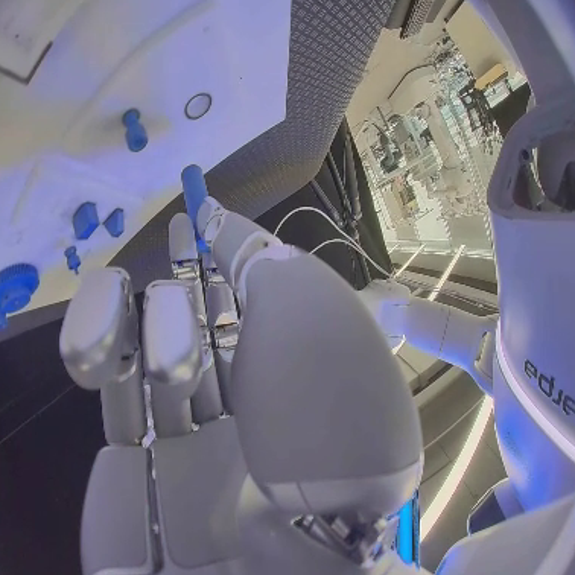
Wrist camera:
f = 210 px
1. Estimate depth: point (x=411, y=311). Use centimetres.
39 centimetres
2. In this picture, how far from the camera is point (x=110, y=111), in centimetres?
7 centimetres
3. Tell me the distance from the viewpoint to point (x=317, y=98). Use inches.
8 inches
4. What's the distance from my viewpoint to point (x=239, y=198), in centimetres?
38 centimetres
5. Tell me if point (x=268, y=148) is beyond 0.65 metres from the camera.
no
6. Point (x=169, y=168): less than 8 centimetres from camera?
no
